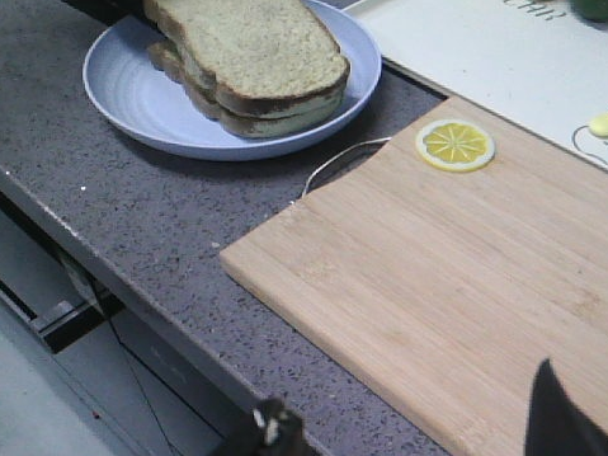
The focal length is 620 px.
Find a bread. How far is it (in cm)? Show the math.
Location: (254, 55)
Endpoints: (179, 68), (337, 46)
Span in pixels = sqrt((337 - 179)^2 + (68 - 46)^2) = 160 px
Real span: about 11.8 cm
Depth = focal length * real span / span in pixels = 620 * 11.8 / 160 = 45.7 cm
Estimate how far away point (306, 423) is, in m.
0.325
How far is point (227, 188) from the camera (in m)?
0.438
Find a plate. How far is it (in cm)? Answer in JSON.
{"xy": [136, 95], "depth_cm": 49.4}
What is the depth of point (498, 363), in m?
0.339
